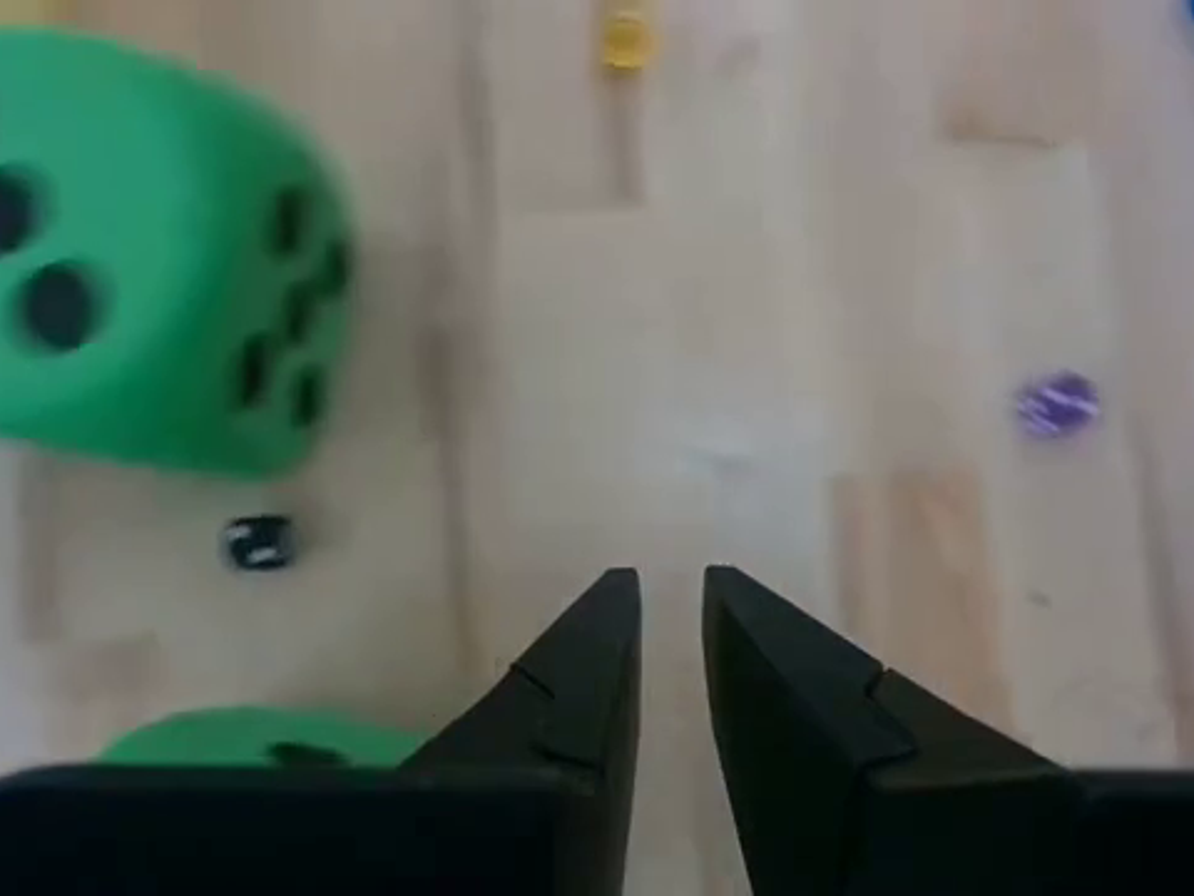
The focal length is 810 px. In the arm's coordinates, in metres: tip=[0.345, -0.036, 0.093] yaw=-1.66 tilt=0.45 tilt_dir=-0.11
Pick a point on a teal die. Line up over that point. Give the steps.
Teal die: at (83, 220)
Going straight down, the gripper lands at: (637, 570)
Gap right in the picture ≈ -0.101 m
Gap up in the picture ≈ 0.063 m
Picture right, in the arm's axes = (cos(yaw), sin(yaw)) = (cos(-1.66), sin(-1.66)) = (-0.089, -0.996)
Picture up, in the arm's axes = (-sin(yaw), cos(yaw)) = (0.996, -0.089)
Move = gap right × picture right + gap up × picture up = -0.101 × (-0.089, -0.996) + 0.063 × (0.996, -0.089) = (0.072, 0.095) m
Target = tip + move = (0.345, -0.036) + (0.072, 0.095) = (0.417, 0.059) m
Length of the move = √(0.072² + 0.095²) = 0.119 m
Lined up already (within 0.02 m)? 0.119 ≥ 0.02, so no
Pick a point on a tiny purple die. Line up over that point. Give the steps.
Tiny purple die: at (1055, 401)
Going straight down, the gripper lands at: (637, 570)
Gap right in the picture ≈ 0.115 m
Gap up in the picture ≈ 0.044 m
Picture right, in the arm's axes = (cos(yaw), sin(yaw)) = (cos(-1.66), sin(-1.66)) = (-0.089, -0.996)
Picture up, in the arm's axes = (-sin(yaw), cos(yaw)) = (0.996, -0.089)
Move = gap right × picture right + gap up × picture up = 0.115 × (-0.089, -0.996) + 0.044 × (0.996, -0.089) = (0.034, -0.118) m
Target = tip + move = (0.345, -0.036) + (0.034, -0.118) = (0.379, -0.154) m
Length of the move = √(0.034² + (-0.118)²) = 0.123 m
Lined up already (within 0.02 m)? 0.123 ≥ 0.02, so no
